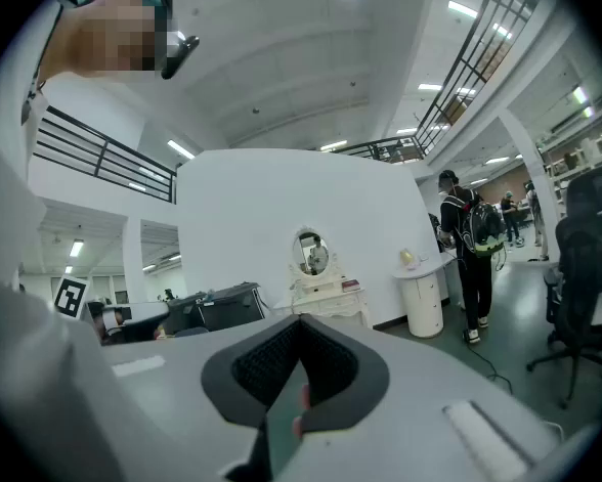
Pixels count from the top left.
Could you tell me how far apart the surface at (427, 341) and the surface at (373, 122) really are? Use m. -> That's roughly 6.33 m.
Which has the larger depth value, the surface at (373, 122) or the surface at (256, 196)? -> The surface at (373, 122), I'd say.
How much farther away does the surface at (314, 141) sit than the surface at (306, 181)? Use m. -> 3.09 m behind.
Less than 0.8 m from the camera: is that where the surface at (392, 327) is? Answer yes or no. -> no
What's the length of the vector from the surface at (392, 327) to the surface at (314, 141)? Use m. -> It comes to 5.97 m.
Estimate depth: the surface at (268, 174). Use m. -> 2.15 m, roughly.
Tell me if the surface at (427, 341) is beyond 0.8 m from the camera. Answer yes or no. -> yes
